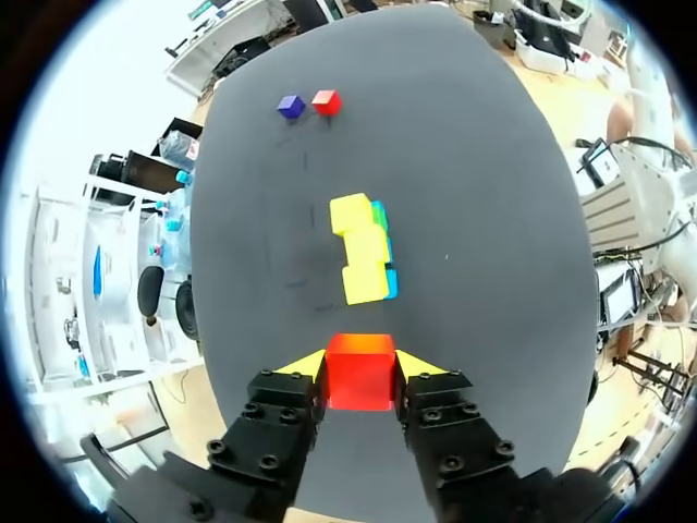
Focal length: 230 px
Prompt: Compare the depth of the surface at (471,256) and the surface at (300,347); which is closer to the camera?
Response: the surface at (471,256)

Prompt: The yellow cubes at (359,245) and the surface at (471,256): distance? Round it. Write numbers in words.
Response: fourteen centimetres

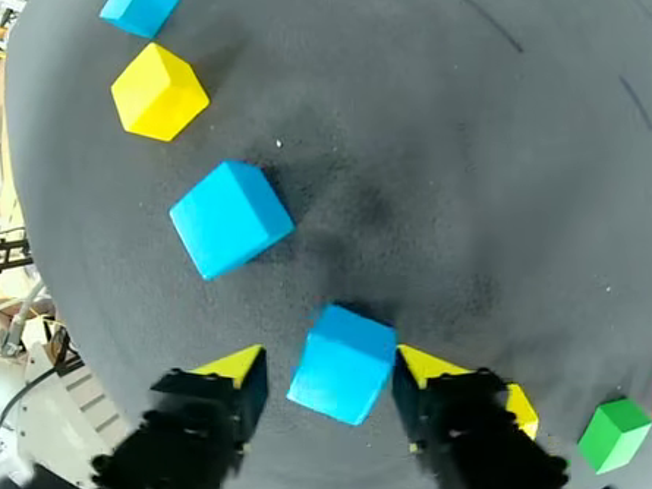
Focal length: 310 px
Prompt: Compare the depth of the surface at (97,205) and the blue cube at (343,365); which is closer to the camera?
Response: the blue cube at (343,365)

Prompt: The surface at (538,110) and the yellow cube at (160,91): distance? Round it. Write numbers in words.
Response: fifteen centimetres

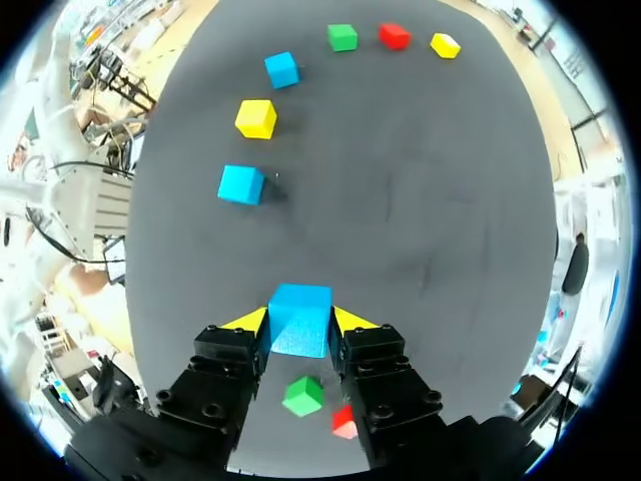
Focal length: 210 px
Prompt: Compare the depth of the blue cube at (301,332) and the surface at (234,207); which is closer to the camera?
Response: the blue cube at (301,332)

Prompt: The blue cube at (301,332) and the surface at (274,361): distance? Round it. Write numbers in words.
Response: fourteen centimetres

